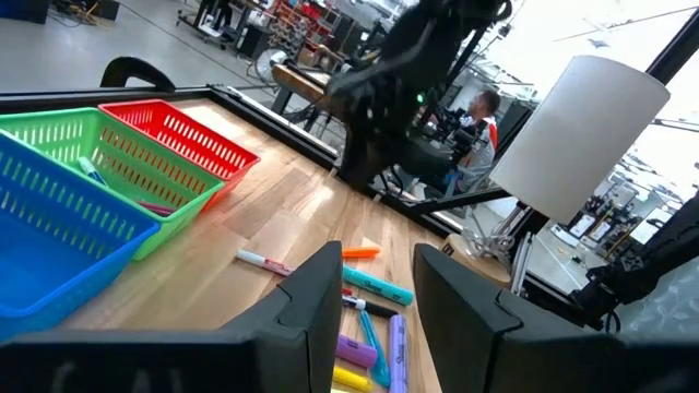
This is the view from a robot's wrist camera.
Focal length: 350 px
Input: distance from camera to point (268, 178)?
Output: That's 0.58m.
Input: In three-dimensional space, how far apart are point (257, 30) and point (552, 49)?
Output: 3.89m
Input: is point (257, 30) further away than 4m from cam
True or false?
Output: True
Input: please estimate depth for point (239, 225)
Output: Depth: 0.42m.
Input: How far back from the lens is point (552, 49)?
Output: Depth: 4.11m.
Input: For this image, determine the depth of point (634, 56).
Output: Somewhere near 3.85m.
